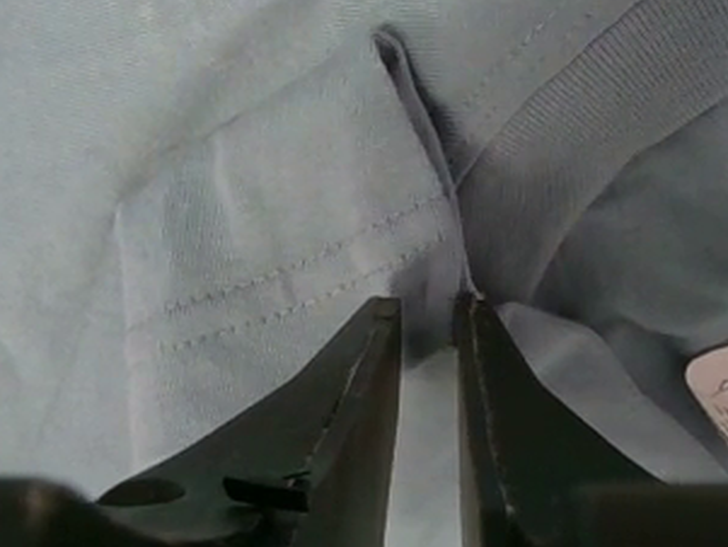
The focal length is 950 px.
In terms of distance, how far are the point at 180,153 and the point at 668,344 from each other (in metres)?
0.096

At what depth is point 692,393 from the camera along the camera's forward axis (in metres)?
0.173

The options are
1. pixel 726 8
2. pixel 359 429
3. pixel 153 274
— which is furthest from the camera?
pixel 153 274

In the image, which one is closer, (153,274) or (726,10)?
(726,10)

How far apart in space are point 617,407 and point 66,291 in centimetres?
11.4

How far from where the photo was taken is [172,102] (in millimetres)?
171

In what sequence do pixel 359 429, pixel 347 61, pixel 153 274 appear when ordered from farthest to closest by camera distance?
pixel 153 274, pixel 347 61, pixel 359 429

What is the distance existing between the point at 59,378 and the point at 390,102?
0.108 meters

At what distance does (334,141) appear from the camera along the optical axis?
159 mm

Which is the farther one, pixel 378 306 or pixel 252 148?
pixel 252 148

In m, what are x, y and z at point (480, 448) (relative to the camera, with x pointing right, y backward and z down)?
(0.011, -0.089, 0.016)

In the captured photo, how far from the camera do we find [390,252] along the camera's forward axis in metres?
0.159

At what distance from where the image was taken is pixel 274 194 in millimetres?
165

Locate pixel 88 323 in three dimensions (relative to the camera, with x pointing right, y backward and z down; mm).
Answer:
(-57, -206, 10)

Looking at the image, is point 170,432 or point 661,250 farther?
point 170,432

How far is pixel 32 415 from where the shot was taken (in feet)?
0.740

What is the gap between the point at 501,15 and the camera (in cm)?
14.4

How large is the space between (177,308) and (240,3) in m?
0.056

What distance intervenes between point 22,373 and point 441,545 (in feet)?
0.327

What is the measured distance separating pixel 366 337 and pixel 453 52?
51mm

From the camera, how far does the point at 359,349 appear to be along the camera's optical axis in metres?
0.120

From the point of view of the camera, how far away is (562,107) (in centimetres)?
14.8

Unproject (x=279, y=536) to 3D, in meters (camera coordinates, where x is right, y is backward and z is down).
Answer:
(-0.005, -0.065, 0.017)
